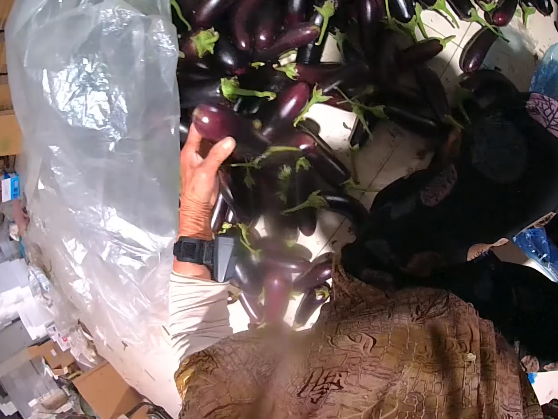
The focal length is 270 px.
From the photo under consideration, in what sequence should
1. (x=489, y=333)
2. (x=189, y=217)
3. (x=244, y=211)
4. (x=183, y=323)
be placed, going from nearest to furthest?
(x=489, y=333) → (x=183, y=323) → (x=189, y=217) → (x=244, y=211)

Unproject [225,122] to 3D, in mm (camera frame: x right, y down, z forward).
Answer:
(-72, -118, 354)

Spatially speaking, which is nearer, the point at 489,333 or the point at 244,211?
the point at 489,333

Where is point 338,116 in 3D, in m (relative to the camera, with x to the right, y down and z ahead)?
(0.148, -0.231, 0.643)

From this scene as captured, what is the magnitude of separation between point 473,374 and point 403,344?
85 millimetres

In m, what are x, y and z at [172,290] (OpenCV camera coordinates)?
(-0.157, 0.119, 0.368)

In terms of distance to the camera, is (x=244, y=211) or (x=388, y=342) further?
(x=244, y=211)

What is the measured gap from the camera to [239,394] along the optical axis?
8.17 inches

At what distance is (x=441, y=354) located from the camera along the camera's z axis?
0.665 feet

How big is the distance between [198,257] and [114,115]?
24.8 centimetres

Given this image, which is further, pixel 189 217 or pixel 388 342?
pixel 189 217

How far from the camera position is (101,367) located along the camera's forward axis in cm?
174.5

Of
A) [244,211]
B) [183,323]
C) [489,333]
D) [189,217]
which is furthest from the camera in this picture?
[244,211]

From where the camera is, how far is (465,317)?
9.21 inches

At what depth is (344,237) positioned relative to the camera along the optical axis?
70.4cm

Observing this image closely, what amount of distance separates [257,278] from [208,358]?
0.491 meters

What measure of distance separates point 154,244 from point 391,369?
1.604ft

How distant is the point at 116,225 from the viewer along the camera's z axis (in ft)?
1.646

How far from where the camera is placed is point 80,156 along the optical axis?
407 millimetres

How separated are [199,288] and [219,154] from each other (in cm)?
18.9

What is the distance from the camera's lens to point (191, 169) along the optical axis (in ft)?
1.230

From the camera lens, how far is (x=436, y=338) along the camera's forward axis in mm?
229

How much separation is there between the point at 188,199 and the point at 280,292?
0.480 m
